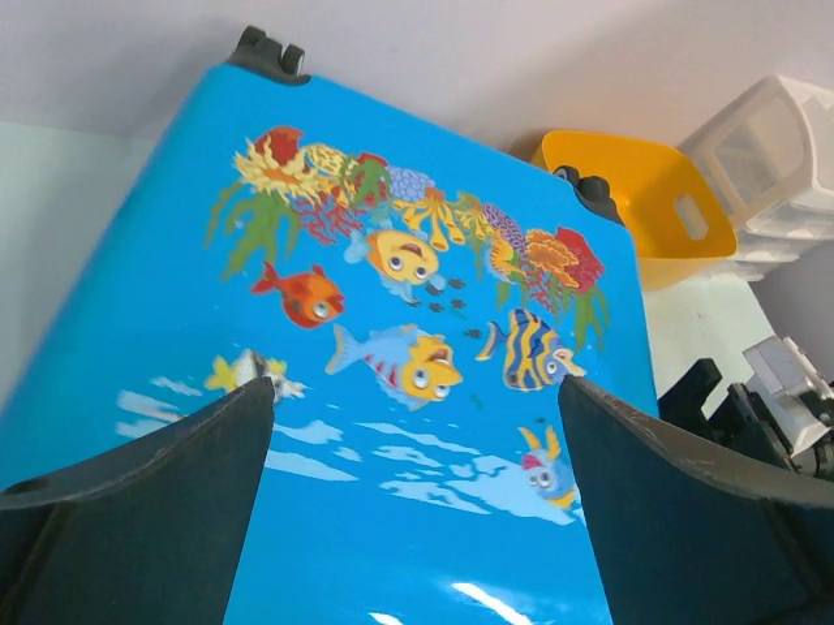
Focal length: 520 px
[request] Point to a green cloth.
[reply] I don't see the green cloth anywhere in the frame.
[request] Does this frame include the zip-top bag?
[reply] No
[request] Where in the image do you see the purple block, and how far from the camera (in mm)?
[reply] I can't find the purple block in this picture.
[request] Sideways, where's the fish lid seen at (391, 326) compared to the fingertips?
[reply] Left: 34 mm
